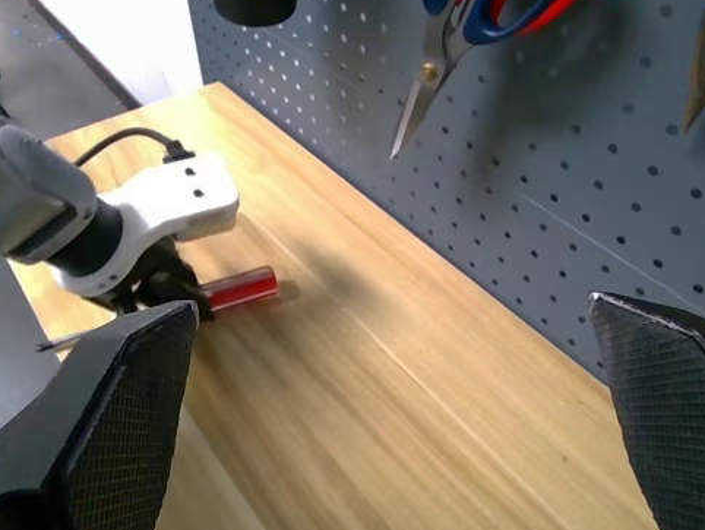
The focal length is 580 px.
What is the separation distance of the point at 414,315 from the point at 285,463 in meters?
0.149

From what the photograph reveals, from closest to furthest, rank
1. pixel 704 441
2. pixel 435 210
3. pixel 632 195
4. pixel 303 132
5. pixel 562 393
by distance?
pixel 704 441 → pixel 632 195 → pixel 562 393 → pixel 435 210 → pixel 303 132

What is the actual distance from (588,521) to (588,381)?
98mm

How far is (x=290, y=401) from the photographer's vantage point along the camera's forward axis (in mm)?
393

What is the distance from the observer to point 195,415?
15.20 inches

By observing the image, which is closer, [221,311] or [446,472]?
[446,472]

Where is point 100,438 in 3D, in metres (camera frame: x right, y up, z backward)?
(-0.029, -0.020, -0.065)

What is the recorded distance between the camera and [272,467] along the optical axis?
36.1 centimetres

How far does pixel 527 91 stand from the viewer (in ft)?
1.095

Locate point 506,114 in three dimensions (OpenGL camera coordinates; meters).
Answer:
(0.094, 0.092, -0.356)

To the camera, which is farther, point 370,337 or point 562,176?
point 370,337

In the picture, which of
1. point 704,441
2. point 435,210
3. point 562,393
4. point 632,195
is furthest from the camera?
point 435,210

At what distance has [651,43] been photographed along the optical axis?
262 mm

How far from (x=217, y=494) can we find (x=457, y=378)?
0.177 metres

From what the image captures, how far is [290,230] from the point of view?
20.13 inches

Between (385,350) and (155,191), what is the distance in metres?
0.193

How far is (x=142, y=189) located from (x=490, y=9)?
0.225 meters

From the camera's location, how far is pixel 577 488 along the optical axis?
0.347 meters

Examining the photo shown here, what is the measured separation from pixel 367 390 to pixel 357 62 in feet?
0.833

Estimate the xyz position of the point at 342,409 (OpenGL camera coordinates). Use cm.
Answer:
(-0.6, -9.8, -38.9)

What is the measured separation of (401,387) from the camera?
1.311 ft

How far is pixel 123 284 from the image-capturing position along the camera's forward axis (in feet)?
1.207
